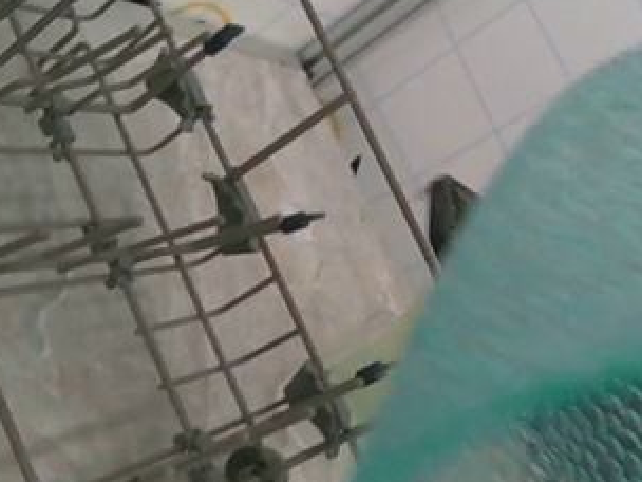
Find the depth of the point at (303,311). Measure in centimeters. Approximately 57.9 cm
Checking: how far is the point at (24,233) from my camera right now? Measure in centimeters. Approximately 41.4 cm
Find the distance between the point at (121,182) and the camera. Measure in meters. Approximately 0.495 m
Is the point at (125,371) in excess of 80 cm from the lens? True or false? False
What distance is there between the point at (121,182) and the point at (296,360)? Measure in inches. Approximately 6.3 in
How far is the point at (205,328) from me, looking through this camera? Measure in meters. Approximately 0.445 m
